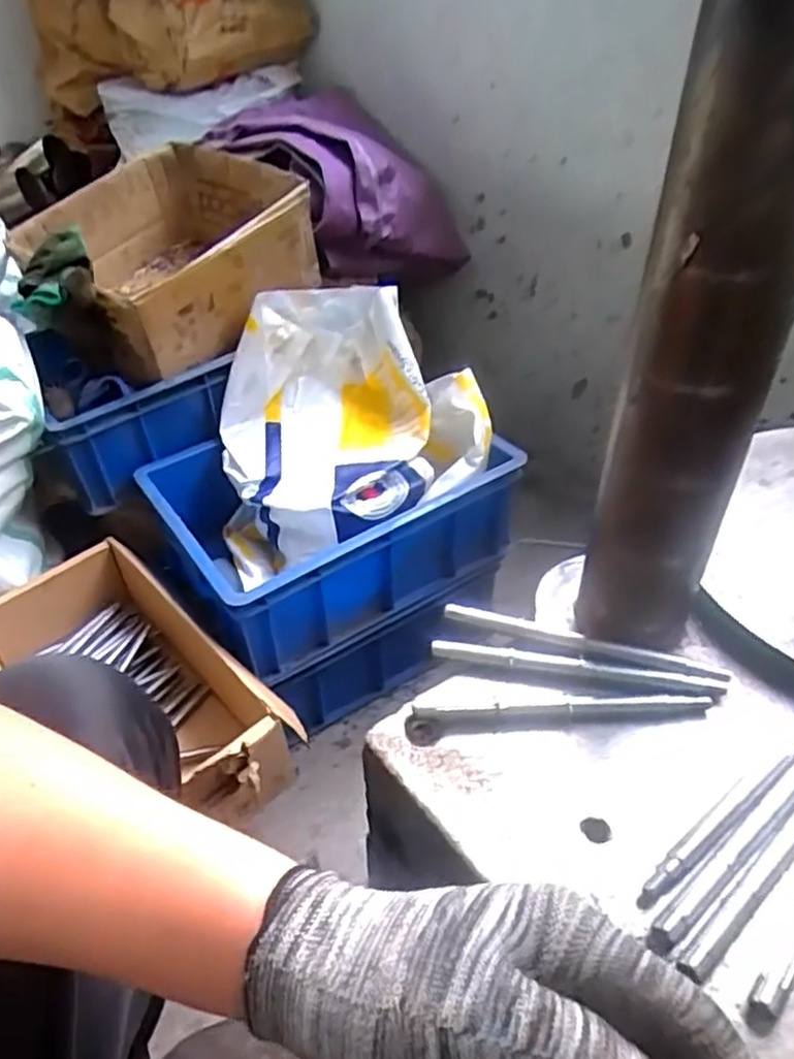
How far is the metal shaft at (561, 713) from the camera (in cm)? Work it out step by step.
Edges: (409, 715), (713, 705)
True size ≈ 17.2 cm
Size in the image = √((713 − 409)² + (715 − 705)²) = 304 px
Focal length ≈ 740 px
Depth = focal length × true size / size in the image = 740 × 17.2 / 304 = 41.9 cm
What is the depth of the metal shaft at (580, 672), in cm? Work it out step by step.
Edges: (431, 647), (724, 694)
True size ≈ 17.6 cm
Size in the image = √((724 − 431)² + (694 − 647)²) = 297 px
Depth = focal length × true size / size in the image = 740 × 17.6 / 297 = 43.9 cm
